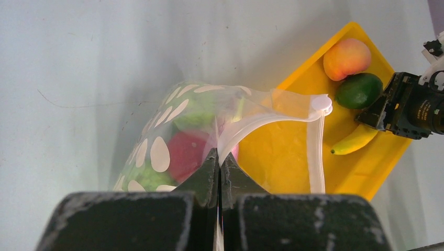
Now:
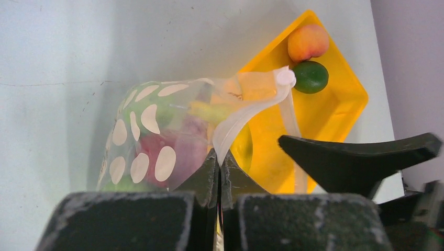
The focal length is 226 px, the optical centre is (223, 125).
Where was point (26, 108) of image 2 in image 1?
[74, 127]
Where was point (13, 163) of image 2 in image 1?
[61, 177]
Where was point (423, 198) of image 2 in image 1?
moved
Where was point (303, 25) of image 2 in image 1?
[345, 38]
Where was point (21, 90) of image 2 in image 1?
[71, 111]
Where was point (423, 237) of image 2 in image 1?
moved
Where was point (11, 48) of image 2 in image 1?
[66, 74]
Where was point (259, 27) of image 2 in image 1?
[297, 43]
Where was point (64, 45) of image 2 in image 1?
[108, 69]
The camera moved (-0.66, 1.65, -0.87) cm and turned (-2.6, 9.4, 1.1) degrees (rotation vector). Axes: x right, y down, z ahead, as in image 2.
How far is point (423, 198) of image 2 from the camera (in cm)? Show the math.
In image 1: it moved, so can't triangulate
Depth ≈ 14.0 cm
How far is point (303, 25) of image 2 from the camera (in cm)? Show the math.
In image 1: (345, 38)
Lens distortion: small
Without the rotation = (345, 38) rotated by (2.6, -9.4, -1.1) degrees = (301, 31)
Parallax in y = 31 - 25 = 6 px, too small to triangulate
Depth ≈ 46.6 cm
